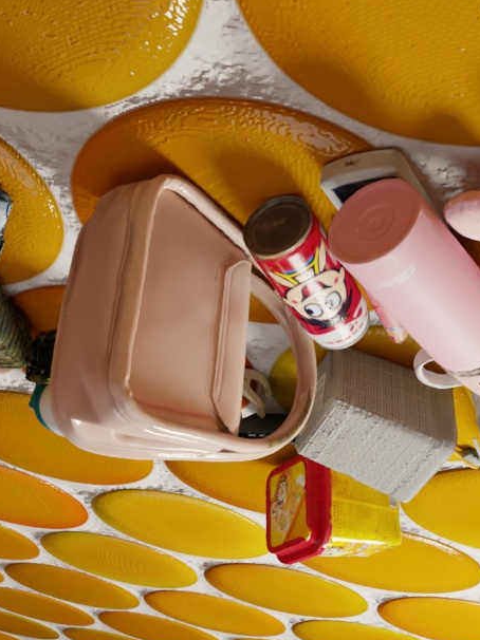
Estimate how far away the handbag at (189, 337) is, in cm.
73.0
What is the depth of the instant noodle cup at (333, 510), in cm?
107.9
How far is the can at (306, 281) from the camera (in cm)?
72.5
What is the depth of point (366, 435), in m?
0.810
